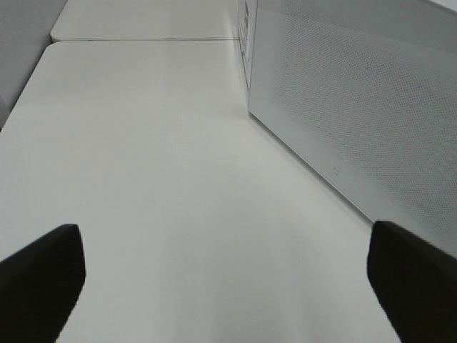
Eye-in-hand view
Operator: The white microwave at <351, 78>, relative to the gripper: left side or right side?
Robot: right
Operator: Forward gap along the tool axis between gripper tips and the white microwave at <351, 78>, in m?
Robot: 0.226
